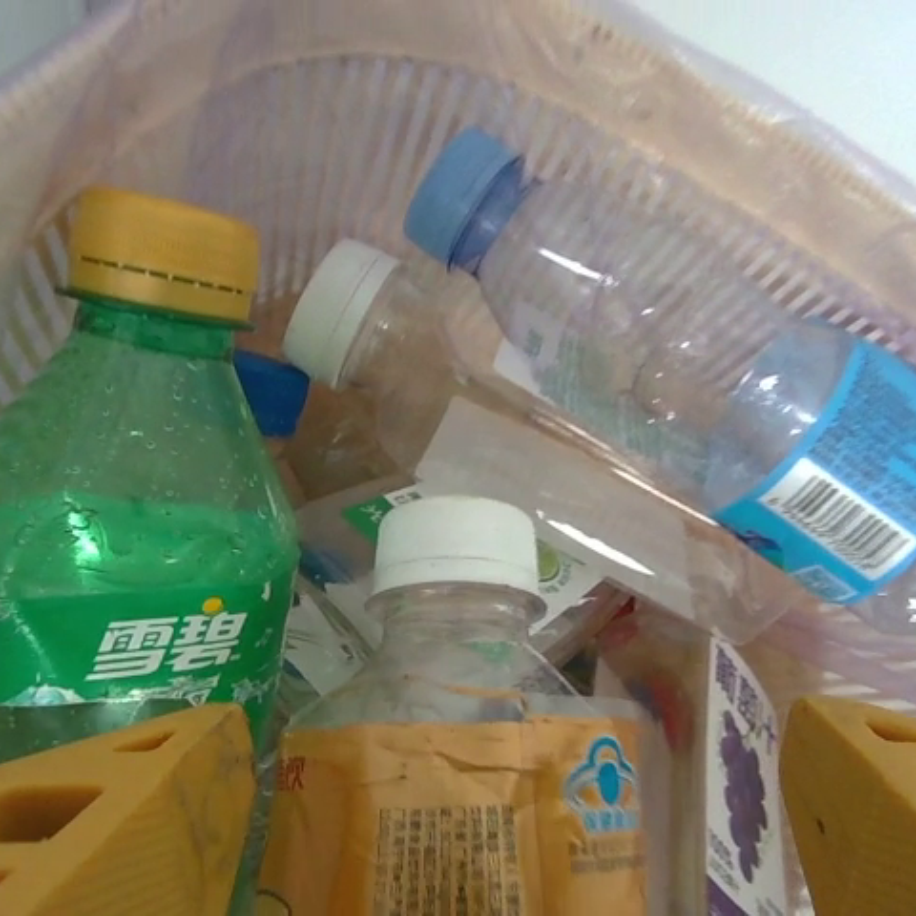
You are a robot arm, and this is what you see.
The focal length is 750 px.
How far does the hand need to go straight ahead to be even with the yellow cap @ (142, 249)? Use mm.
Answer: The yellow cap @ (142, 249): 51 mm.
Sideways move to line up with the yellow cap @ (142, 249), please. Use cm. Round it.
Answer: For the yellow cap @ (142, 249): 6 cm to the left.
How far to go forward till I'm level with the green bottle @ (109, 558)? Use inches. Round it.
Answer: 1 in more.
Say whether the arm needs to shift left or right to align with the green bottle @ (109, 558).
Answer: Left.
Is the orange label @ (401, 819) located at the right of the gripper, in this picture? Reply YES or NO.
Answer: NO
